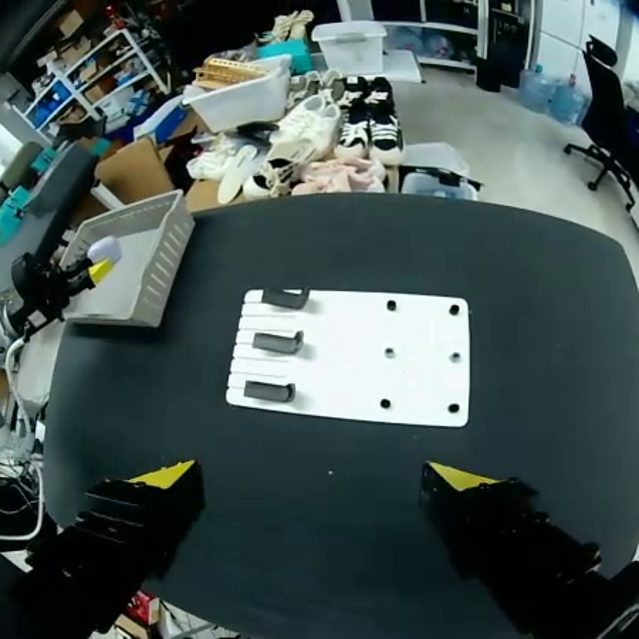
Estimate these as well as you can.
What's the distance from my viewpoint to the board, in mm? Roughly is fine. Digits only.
357
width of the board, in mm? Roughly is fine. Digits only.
160
